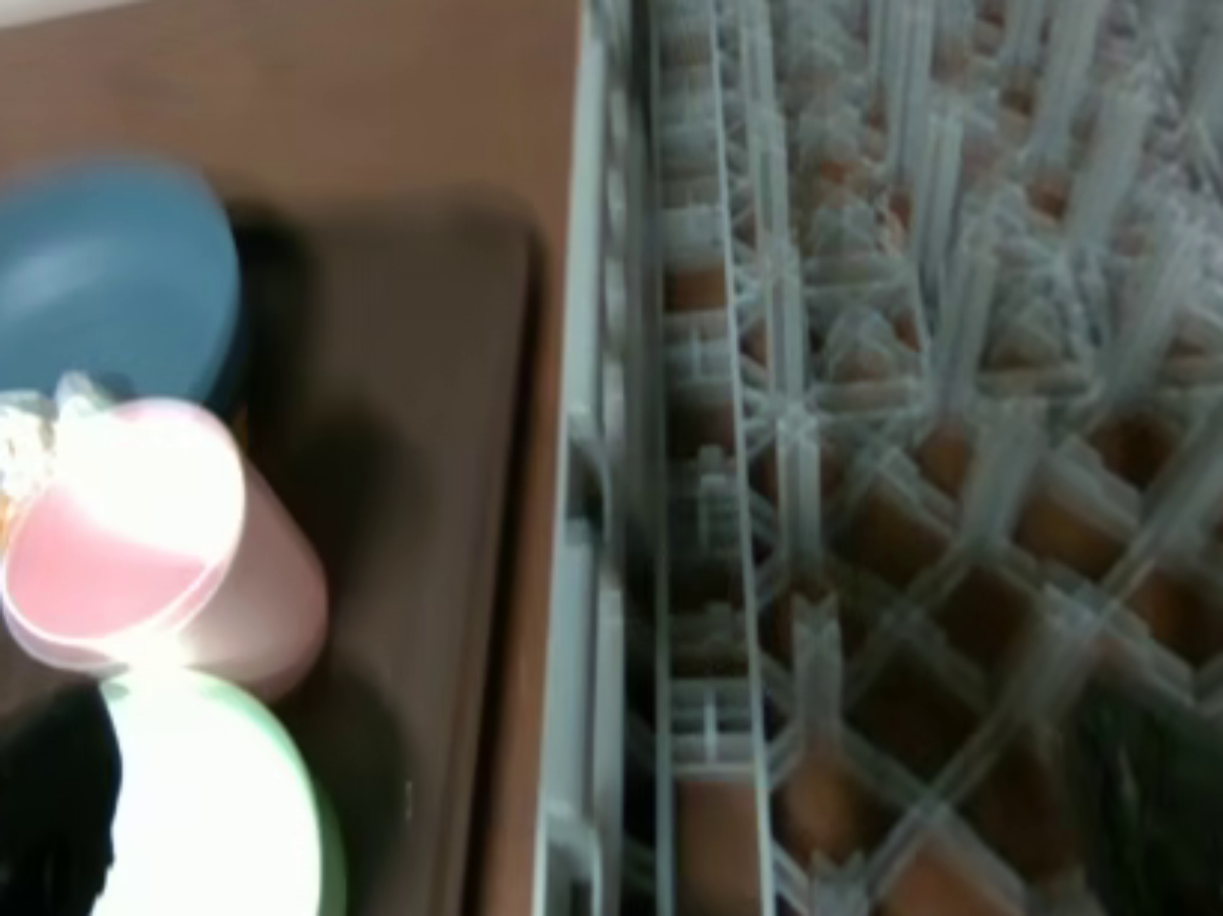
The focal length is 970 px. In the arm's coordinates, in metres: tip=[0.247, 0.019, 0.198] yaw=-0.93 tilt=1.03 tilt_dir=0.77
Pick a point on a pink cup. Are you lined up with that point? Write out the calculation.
Pink cup: at (159, 574)
Going straight down, the gripper lands: below the image
Gap right in the image ≈ -0.171 m
Gap up in the image ≈ 0.102 m
Image right, in the arm's axes = (cos(yaw), sin(yaw)) = (cos(-0.93), sin(-0.93)) = (0.598, -0.802)
Image up, in the arm's axes = (-sin(yaw), cos(yaw)) = (0.802, 0.598)
Move = gap right × image right + gap up × image up = -0.171 × (0.598, -0.802) + 0.102 × (0.802, 0.598) = (-0.020, 0.198) m
Target = tip + move = (0.247, 0.019) + (-0.020, 0.198) = (0.227, 0.217) m
Length of the move = √((-0.020)² + 0.198²) = 0.199 m
Lined up (within 0.02 m)? 0.199 ≥ 0.02, so no
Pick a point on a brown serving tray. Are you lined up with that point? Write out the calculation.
Brown serving tray: at (392, 287)
Going straight down, the gripper lands: below the image
Gap right in the image ≈ -0.126 m
Gap up in the image ≈ 0.249 m
Image right, in the arm's axes = (cos(yaw), sin(yaw)) = (cos(-0.93), sin(-0.93)) = (0.598, -0.802)
Image up, in the arm's axes = (-sin(yaw), cos(yaw)) = (0.802, 0.598)
Move = gap right × image right + gap up × image up = -0.126 × (0.598, -0.802) + 0.249 × (0.802, 0.598) = (0.124, 0.250) m
Target = tip + move = (0.247, 0.019) + (0.124, 0.250) = (0.371, 0.269) m
Length of the move = √(0.124² + 0.250²) = 0.279 m
Lined up (within 0.02 m)? 0.279 ≥ 0.02, so no
